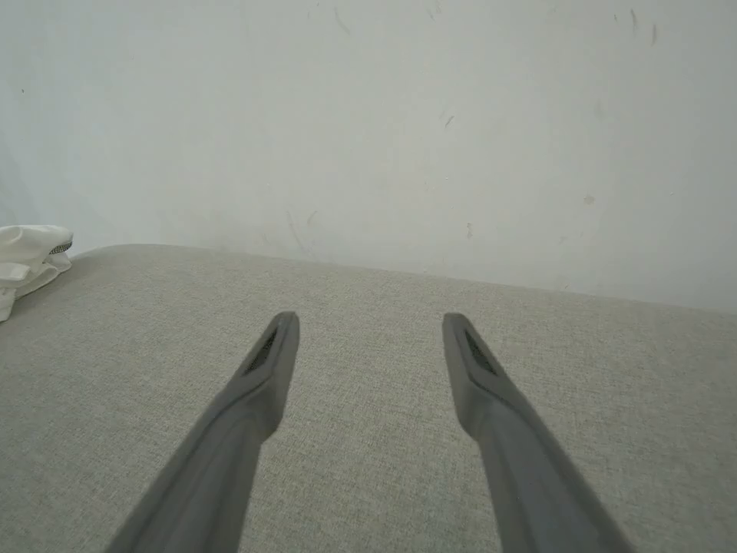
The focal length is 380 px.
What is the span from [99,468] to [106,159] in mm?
661

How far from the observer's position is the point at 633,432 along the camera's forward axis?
0.627 feet

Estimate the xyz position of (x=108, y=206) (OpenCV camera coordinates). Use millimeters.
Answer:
(-513, -137, 740)

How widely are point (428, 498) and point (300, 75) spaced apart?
0.460 m

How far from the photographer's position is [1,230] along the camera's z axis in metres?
0.363

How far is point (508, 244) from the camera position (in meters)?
0.467

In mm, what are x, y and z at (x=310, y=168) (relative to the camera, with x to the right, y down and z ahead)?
(-80, -148, 518)

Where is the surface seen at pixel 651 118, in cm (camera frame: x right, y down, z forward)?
(26.8, -15.0, 34.5)

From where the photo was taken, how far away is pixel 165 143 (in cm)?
59.5

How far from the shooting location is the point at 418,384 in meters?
0.229

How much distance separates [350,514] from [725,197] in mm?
447

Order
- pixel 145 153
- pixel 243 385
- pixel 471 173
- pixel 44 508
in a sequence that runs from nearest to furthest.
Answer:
pixel 243 385
pixel 44 508
pixel 471 173
pixel 145 153

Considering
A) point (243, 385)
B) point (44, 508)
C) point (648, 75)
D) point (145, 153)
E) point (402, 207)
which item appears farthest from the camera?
point (145, 153)

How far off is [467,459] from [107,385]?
0.746 feet

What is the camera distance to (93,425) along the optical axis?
0.708 ft

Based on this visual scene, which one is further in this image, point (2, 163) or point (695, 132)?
point (2, 163)

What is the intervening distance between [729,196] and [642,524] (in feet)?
1.193

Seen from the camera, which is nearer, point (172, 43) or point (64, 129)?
point (172, 43)

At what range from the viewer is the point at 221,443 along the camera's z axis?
72mm

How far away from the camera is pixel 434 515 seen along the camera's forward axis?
160 millimetres

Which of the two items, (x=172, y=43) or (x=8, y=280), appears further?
(x=172, y=43)

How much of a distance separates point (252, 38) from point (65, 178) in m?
0.565

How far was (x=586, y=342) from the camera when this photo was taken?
0.261 meters
